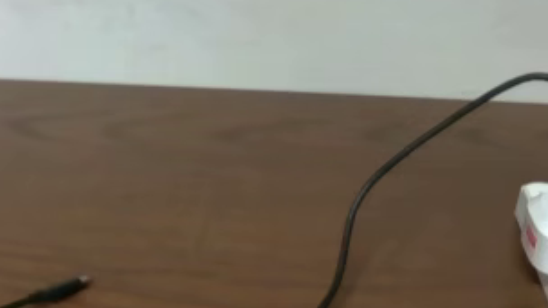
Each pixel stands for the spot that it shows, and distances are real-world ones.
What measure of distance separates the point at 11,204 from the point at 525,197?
14.37 inches

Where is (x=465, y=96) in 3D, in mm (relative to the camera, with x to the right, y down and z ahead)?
(203, -61, 600)

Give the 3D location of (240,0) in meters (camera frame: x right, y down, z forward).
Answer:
(-0.031, -0.151, 0.593)

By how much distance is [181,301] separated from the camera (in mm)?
352

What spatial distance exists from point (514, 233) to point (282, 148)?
0.699 feet

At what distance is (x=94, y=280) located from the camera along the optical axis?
0.37 meters

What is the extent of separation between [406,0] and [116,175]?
315mm

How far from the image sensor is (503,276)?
14.04 inches

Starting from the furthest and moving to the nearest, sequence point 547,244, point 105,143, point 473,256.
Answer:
point 105,143, point 473,256, point 547,244

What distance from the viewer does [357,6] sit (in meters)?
0.58

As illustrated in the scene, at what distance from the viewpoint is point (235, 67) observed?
0.63m

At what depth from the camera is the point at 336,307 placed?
34.1 cm

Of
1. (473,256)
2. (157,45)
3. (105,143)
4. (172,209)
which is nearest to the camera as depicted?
(473,256)

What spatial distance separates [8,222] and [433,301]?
300 mm

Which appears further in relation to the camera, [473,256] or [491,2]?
[491,2]

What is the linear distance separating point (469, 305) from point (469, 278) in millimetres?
25

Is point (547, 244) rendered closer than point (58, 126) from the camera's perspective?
Yes

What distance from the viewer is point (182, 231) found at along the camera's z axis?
1.363ft

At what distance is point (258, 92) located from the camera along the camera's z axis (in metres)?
0.63

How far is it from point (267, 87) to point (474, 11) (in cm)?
22.5

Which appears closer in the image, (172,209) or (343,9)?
(172,209)

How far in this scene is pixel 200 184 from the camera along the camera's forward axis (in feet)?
1.54

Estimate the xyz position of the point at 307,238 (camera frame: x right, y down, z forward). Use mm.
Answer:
(24, 59, 402)
